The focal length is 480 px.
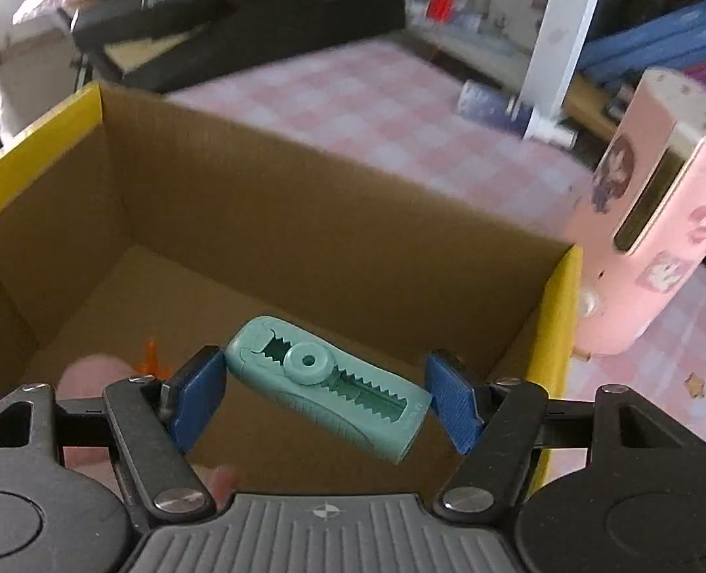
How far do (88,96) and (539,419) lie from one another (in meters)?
0.233

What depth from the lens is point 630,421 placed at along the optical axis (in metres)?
0.079

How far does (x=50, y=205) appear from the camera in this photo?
20.7 cm

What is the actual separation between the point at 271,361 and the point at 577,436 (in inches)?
2.99

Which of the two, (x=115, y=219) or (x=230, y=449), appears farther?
(x=115, y=219)

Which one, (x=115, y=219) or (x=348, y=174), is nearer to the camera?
(x=348, y=174)

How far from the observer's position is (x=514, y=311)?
0.203 m

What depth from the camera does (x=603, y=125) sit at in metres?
0.403

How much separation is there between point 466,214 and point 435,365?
0.078 metres

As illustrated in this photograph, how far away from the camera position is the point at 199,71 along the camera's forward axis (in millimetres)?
432

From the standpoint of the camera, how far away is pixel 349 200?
0.199 metres

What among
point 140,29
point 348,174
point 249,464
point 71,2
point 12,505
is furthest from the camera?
point 71,2

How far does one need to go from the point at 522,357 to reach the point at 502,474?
4.97 inches

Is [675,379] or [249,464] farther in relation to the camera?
[675,379]

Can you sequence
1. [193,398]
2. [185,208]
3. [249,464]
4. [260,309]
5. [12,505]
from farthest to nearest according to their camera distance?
[260,309]
[185,208]
[249,464]
[193,398]
[12,505]

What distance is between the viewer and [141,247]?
292mm

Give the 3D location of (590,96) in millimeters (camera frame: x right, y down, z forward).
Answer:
(241, -184, 424)

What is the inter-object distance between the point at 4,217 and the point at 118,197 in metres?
0.087

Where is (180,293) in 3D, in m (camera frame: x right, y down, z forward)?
(-0.101, 0.005, 0.278)

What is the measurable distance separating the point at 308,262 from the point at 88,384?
4.62 inches

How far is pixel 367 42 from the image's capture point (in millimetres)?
522

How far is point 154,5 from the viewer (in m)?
0.423

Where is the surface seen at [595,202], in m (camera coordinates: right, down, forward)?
(0.131, -0.043, 0.239)
